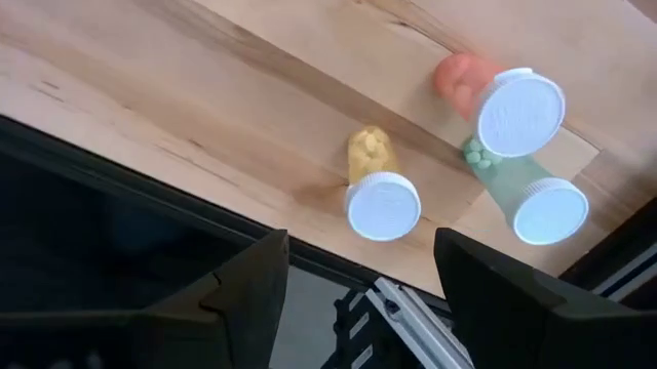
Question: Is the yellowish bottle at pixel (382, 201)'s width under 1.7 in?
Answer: Yes

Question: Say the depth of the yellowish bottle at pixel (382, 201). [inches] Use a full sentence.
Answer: The yellowish bottle at pixel (382, 201) lies at roughly 5 in from the camera.

